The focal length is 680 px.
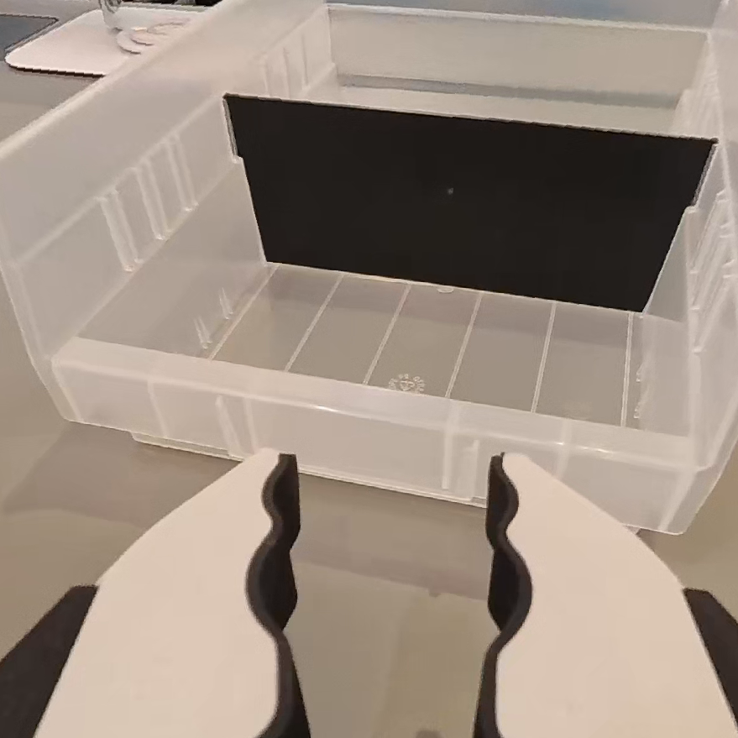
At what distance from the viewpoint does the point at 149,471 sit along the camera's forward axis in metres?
0.250

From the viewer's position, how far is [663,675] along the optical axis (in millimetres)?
71

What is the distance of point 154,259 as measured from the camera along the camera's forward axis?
27.1 centimetres

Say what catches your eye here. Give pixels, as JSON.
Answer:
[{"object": "clear bin", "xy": [375, 405]}]

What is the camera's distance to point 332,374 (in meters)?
0.290

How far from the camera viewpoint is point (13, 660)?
0.248 feet

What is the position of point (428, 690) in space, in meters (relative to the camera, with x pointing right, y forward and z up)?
(0.017, 0.176, -0.092)

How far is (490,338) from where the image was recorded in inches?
12.03

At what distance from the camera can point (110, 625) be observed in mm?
81

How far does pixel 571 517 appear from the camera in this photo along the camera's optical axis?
0.101m
